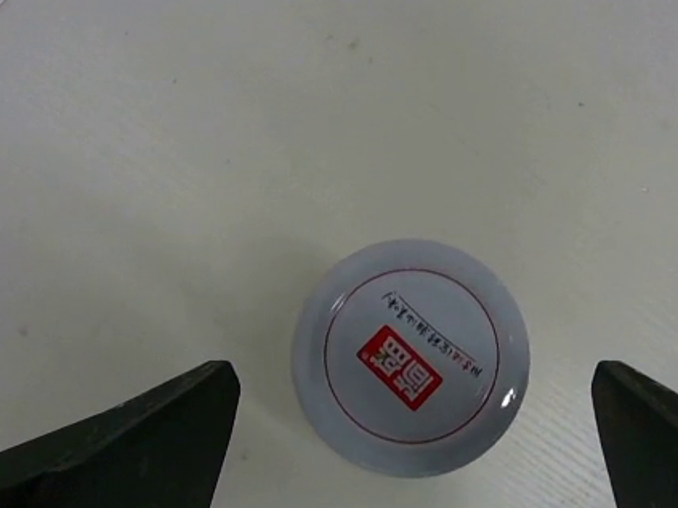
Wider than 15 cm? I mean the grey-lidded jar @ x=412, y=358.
No
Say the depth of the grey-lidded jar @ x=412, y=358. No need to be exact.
0.16 m
